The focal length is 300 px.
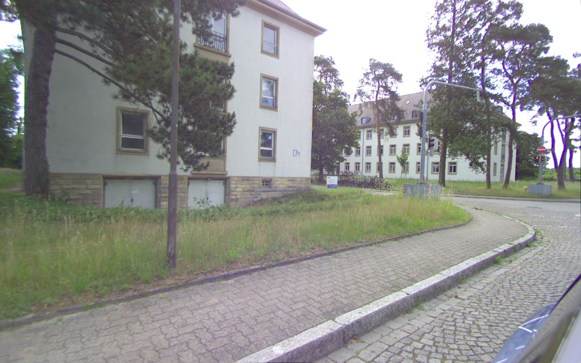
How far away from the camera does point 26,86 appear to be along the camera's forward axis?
954 centimetres

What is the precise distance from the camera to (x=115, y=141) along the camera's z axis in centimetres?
1471

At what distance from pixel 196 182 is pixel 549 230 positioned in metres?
15.9

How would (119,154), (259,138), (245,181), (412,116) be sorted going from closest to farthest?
(119,154)
(245,181)
(259,138)
(412,116)

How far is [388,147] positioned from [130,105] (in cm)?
5586

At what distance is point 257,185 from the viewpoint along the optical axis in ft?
66.0

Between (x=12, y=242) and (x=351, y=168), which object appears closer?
(x=12, y=242)

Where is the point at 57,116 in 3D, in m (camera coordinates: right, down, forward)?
(-10.11, -2.61, 13.26)

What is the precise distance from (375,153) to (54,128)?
59694mm

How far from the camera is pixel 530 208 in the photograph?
1510 cm

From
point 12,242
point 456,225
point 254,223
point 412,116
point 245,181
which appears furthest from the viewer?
point 412,116

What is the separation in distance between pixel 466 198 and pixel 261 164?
14053mm

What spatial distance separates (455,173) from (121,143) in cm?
5246

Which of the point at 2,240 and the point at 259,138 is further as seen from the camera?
the point at 259,138

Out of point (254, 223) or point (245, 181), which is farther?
point (245, 181)

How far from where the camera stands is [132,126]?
18343 millimetres

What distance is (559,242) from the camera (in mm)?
7429

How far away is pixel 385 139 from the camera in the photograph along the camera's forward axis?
6308 centimetres

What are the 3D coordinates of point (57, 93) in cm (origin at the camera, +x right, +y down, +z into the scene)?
(-1009, -358, 1323)

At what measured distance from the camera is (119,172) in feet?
49.0

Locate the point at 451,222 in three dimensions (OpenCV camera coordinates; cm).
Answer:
(468, 121, 851)

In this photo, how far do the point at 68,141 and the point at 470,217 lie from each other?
16473mm

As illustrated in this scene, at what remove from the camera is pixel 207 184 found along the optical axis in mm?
18270
